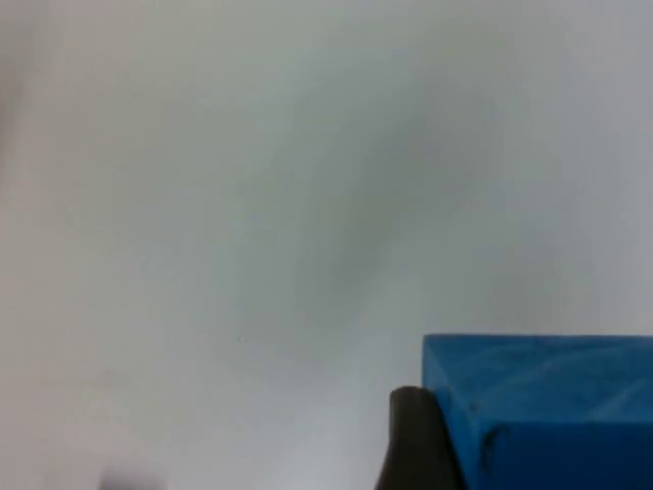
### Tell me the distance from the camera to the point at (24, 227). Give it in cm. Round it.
I'd say 28 centimeters.

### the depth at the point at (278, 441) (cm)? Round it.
I'd estimate 28 centimeters.

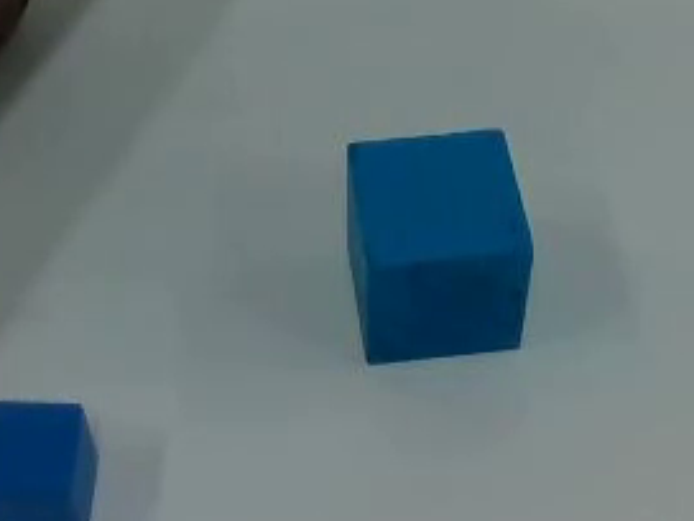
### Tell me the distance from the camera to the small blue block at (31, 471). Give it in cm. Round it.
I'd say 42 centimeters.

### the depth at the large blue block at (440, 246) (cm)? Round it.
I'd estimate 45 centimeters.

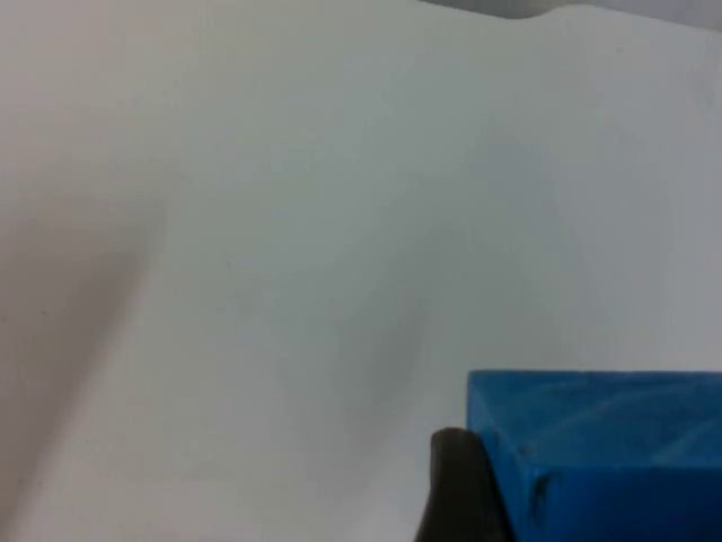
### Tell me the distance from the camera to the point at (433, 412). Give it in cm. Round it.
I'd say 41 centimeters.

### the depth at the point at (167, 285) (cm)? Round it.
I'd estimate 45 centimeters.

